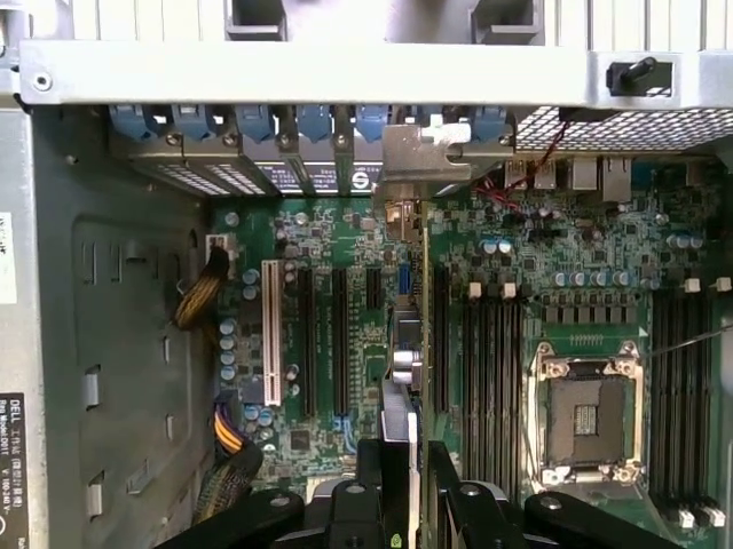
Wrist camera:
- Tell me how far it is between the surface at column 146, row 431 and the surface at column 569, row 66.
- 0.210 meters.
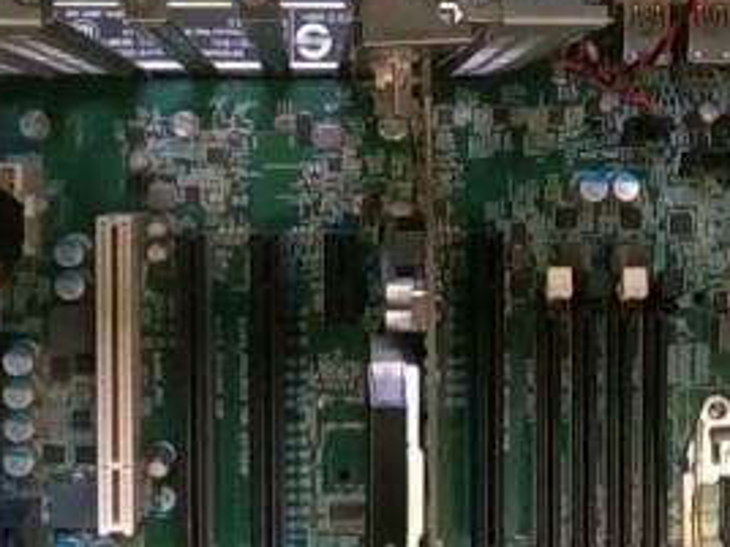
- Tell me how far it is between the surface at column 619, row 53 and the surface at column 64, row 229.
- 0.162 meters.
